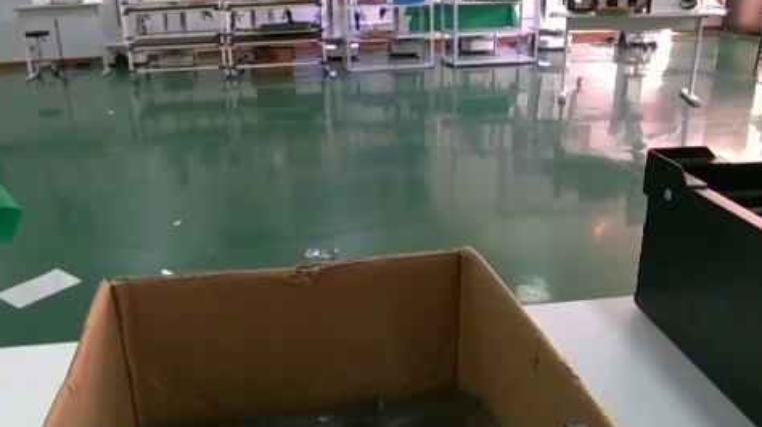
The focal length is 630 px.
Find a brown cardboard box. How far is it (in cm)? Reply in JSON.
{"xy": [219, 345], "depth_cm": 42.3}
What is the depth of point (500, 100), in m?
4.928
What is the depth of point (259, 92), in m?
5.672
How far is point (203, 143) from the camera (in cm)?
427.5
